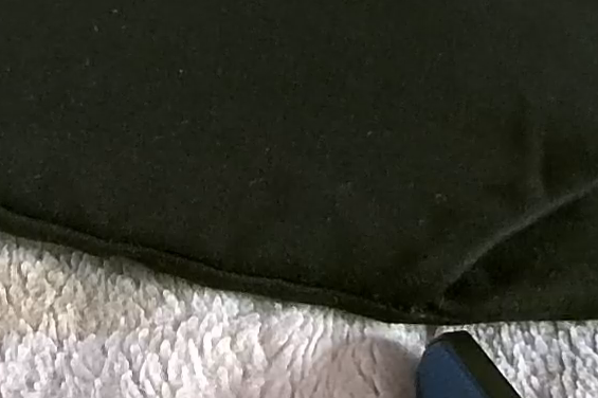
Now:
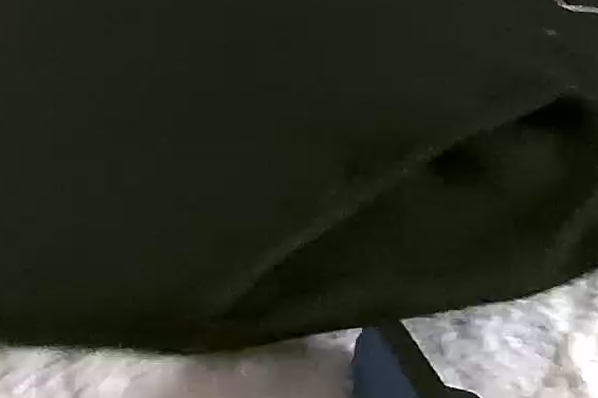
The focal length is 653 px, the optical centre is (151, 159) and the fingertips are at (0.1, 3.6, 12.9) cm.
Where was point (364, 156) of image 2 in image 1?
[557, 161]
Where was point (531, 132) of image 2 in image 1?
out of view
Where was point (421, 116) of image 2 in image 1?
out of view
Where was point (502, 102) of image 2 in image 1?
out of view
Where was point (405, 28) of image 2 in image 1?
[577, 53]
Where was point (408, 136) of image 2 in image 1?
[595, 151]
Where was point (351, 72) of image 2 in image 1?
[536, 81]
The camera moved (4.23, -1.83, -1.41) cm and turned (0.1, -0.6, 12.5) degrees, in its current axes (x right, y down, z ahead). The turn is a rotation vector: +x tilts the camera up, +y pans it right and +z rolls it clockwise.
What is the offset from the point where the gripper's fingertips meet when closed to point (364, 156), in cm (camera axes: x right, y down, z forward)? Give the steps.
Same point in image 1: (557, 161)
Lens distortion: too large to triangulate
Estimated depth ≈ 13.6 cm
Right of the camera ≈ 4.6 cm
Down from the camera ≈ -0.1 cm
From the fingertips = (right, down, depth) - fingertips = (4.6, -0.1, 13.6) - (0.1, 3.6, 12.9) = (4.5, -3.7, 0.7) cm
Between the fingers? no
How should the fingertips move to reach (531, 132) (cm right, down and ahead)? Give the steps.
Same point in image 1: out of view, so can't triangulate
Estimated depth ≈ 13.3 cm
Right of the camera ≈ 8.8 cm
Down from the camera ≈ -0.6 cm
From the fingertips = (right, down, depth) - fingertips = (8.8, -0.6, 13.3) - (0.1, 3.6, 12.9) = (8.7, -4.2, 0.4) cm
Between the fingers? no
